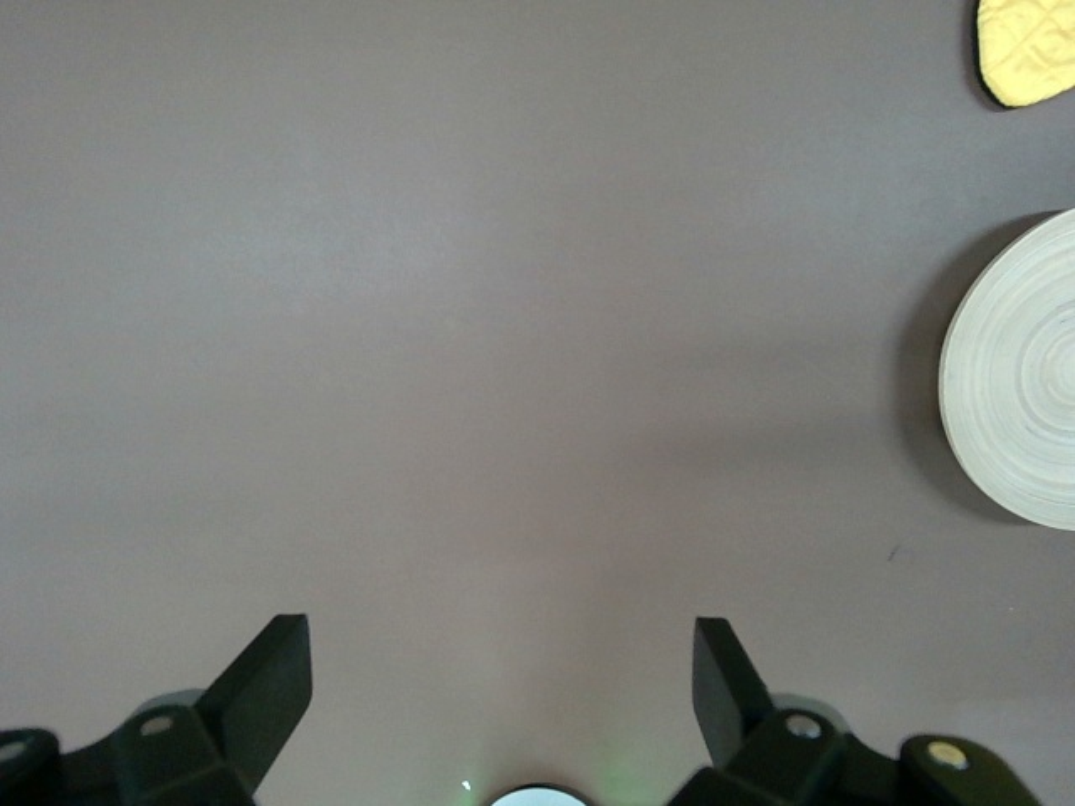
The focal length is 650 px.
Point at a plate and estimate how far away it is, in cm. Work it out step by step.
Location: (1010, 343)
Edge pixels: (1006, 247), (1006, 507)
Size in the image = 507 - 247 = 260 px
Physical size ~ 24.0 cm
Depth = focal length * physical size / size in the image = 650 * 24.0 / 260 = 60.0 cm
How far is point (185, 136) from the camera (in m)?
0.593
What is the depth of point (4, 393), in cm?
64.4
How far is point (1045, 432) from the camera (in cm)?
61.2
